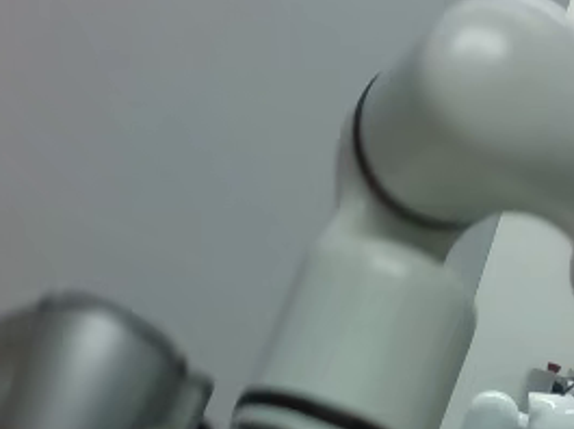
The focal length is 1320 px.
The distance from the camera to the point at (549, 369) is 2780 millimetres.
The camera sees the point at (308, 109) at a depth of 901 millimetres.
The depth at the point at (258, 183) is 895 millimetres.
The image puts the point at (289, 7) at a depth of 911 millimetres.
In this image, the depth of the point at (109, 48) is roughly 910 millimetres.
